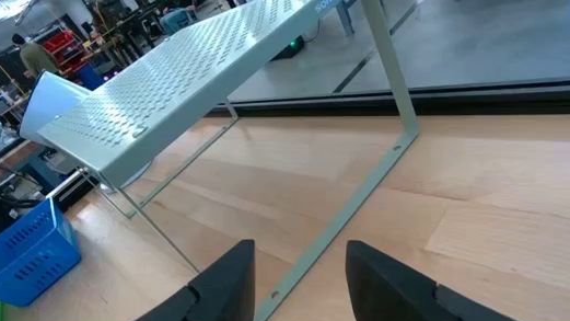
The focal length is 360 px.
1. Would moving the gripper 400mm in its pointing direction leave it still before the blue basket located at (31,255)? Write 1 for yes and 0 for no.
0
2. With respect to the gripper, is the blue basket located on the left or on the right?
Relative to the end effector, the blue basket falls on the left.
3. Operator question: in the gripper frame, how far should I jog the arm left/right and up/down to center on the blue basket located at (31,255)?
To center the blue basket located at (31,255) on the tool axis, the gripper moves 300mm to the left and 161mm down.
